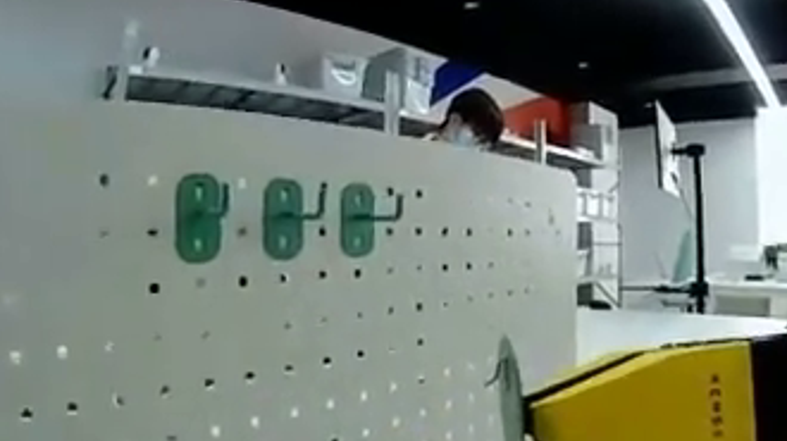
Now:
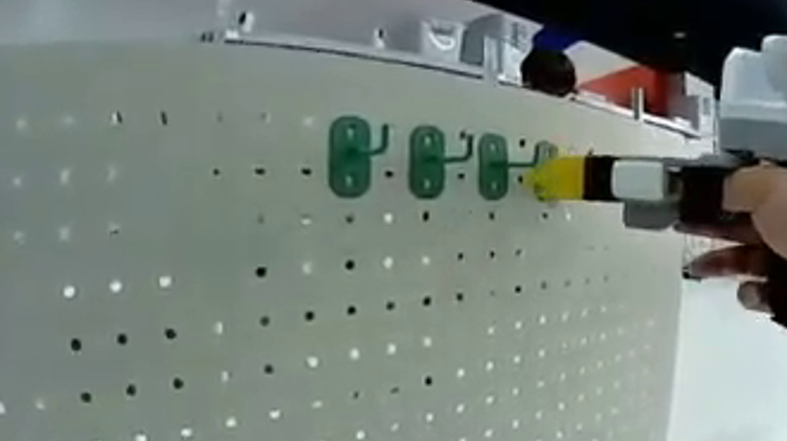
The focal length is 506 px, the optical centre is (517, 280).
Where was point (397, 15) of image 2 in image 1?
[299, 50]
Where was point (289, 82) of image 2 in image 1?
[134, 137]
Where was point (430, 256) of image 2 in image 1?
[290, 320]
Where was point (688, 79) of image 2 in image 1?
[591, 109]
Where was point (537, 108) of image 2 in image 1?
[409, 154]
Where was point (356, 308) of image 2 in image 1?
[213, 381]
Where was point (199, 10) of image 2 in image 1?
[106, 43]
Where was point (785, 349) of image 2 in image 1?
hidden
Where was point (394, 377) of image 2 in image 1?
out of view
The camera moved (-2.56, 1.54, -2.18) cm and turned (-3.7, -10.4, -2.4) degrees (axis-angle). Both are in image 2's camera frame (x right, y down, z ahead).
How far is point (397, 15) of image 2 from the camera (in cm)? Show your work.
Match in image 1: (299, 50)
Lens distortion: too large to triangulate
Depth by eye ≈ 281.1 cm
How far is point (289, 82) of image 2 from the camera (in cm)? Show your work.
Match in image 1: (134, 137)
Lens distortion: too large to triangulate
Depth by eye ≈ 22.9 cm
